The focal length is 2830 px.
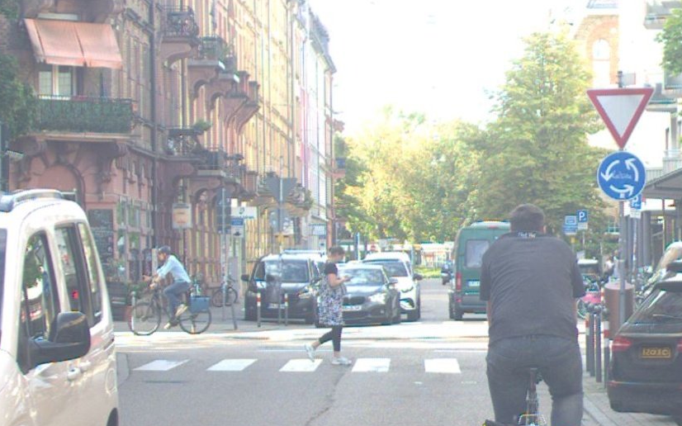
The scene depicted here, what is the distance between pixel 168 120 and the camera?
77.5 m

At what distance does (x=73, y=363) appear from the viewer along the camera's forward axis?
11.8 metres

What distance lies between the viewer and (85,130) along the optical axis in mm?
67724

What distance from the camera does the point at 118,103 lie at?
68.5 metres

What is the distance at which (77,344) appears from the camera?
11.8 metres

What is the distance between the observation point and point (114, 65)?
69.6 m

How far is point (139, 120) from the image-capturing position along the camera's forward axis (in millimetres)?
69029

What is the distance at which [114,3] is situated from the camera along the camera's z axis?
69.5 meters

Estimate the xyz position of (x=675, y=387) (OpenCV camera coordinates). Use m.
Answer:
(2.74, 1.42, 23.10)

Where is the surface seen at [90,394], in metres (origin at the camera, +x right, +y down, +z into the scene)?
(-1.09, 0.78, 12.33)

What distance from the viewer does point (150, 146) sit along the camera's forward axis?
69.5m

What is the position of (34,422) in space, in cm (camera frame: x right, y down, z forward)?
(-119, 81, 1104)
